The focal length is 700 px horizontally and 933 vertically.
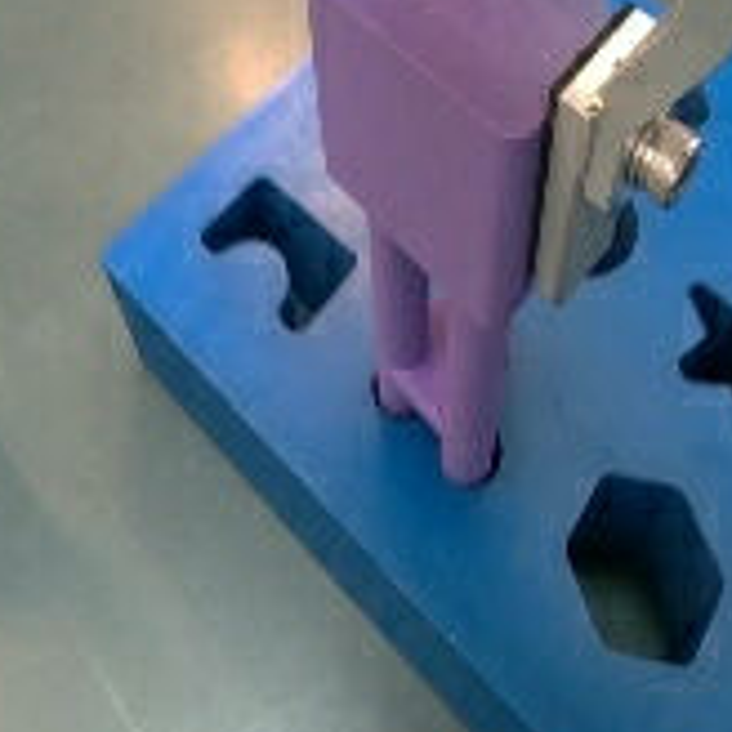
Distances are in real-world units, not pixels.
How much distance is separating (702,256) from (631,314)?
0.114ft

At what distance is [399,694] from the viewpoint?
22.9cm

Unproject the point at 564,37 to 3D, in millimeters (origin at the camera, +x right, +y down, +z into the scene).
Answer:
(34, -43, 115)

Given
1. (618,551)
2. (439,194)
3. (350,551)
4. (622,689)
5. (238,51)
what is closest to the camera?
(439,194)

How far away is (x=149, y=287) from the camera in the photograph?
0.240 metres

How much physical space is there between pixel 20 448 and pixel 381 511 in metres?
0.152

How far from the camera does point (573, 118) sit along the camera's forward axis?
0.350 ft

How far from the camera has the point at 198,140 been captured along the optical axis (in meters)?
0.337

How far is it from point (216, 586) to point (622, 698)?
136 mm

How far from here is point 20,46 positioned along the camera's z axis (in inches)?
14.64

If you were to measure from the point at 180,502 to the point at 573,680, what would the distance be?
14.7cm

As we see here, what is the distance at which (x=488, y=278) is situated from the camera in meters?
0.129

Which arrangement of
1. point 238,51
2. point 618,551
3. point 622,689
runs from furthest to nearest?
1. point 238,51
2. point 618,551
3. point 622,689

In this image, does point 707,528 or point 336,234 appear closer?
point 707,528

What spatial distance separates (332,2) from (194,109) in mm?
240

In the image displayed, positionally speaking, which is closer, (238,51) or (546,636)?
(546,636)

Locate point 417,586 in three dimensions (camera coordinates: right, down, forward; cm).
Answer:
(1.4, 4.5, 19.3)

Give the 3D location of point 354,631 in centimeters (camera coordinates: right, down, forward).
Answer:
(-0.3, 6.6, 23.8)

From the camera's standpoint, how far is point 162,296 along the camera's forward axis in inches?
9.39

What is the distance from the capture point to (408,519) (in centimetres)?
20.1

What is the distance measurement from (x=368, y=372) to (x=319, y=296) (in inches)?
2.27

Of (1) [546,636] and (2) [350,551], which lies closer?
(1) [546,636]

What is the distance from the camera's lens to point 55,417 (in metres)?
0.278
